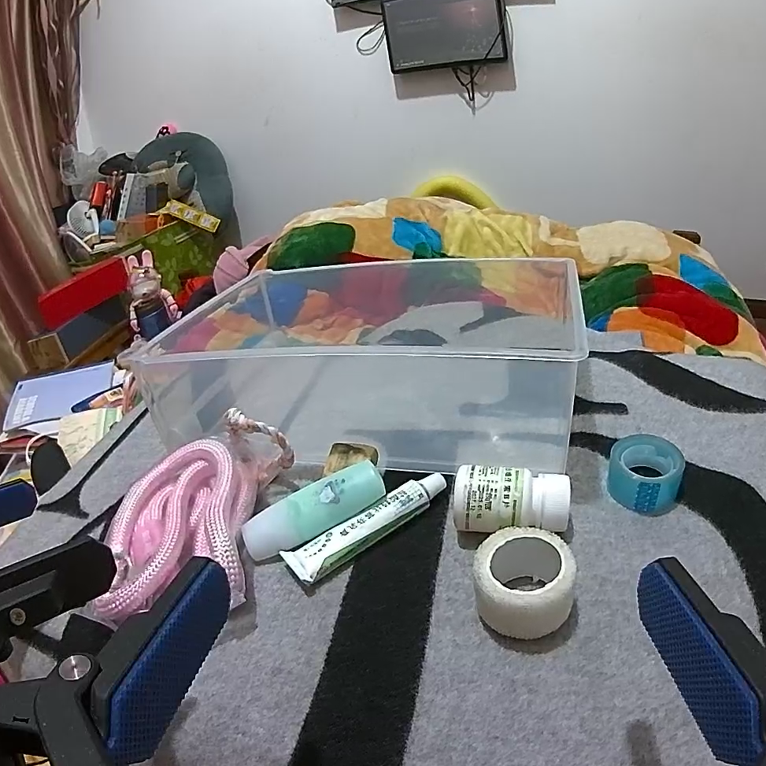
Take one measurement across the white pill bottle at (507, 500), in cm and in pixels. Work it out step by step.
True span ≈ 5.0 cm
Edges: (452, 497), (569, 504)
Apparent span = sqrt((569 - 452)^2 + (504 - 497)^2) = 117 px
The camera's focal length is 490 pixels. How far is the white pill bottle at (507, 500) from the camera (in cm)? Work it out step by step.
Distance from the camera = focal length * true span / apparent span = 490 * 5.0 / 117 = 20.9 cm
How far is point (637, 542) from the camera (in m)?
0.199
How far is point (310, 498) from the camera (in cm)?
21.8
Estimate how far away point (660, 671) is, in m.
0.145
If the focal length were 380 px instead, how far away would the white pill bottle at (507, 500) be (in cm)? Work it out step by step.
Distance from the camera = focal length * true span / apparent span = 380 * 5.0 / 117 = 16.2 cm
